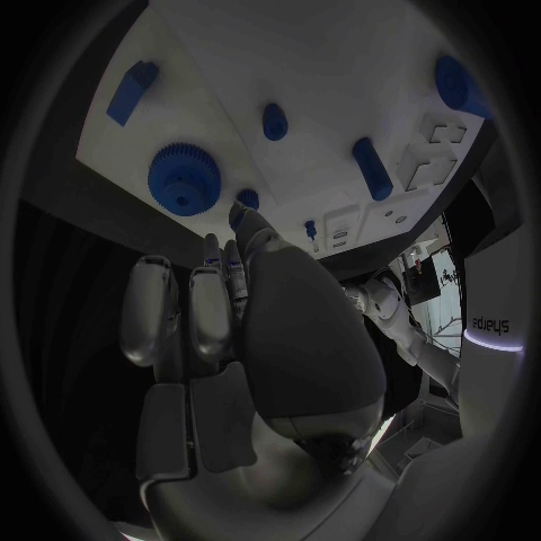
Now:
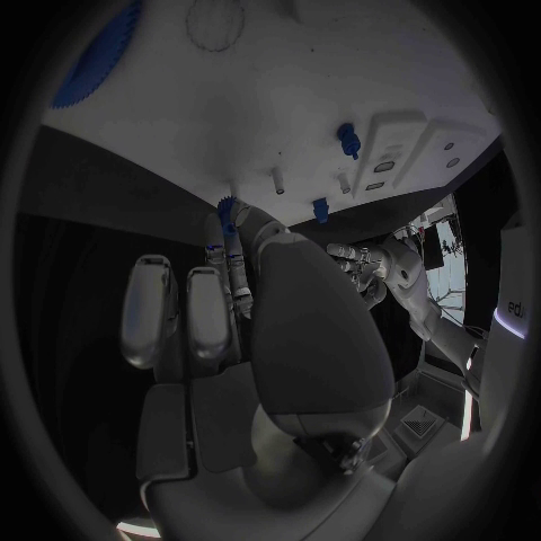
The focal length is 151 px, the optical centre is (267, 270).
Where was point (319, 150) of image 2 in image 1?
[296, 232]
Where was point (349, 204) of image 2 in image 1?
[325, 255]
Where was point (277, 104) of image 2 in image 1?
[271, 219]
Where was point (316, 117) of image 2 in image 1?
[291, 221]
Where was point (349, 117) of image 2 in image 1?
[310, 218]
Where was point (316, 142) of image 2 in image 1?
[293, 229]
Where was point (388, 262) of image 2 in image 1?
[365, 297]
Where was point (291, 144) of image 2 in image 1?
[279, 232]
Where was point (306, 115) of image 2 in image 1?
[285, 221]
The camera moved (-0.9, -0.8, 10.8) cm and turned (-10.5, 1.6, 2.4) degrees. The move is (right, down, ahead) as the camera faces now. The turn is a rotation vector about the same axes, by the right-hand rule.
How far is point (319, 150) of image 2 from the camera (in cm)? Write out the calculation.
In image 1: (296, 232)
Lens distortion: too large to triangulate
Estimated depth ≈ 10.9 cm
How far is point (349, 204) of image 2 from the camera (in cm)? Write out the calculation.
In image 1: (325, 255)
Lens distortion: too large to triangulate
Estimated depth ≈ 22.1 cm
